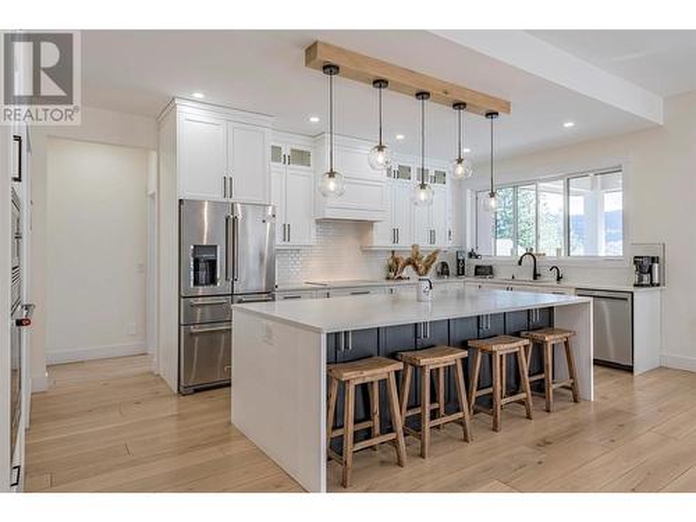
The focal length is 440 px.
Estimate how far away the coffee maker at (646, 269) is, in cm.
475.8
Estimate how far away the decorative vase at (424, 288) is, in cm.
337.9
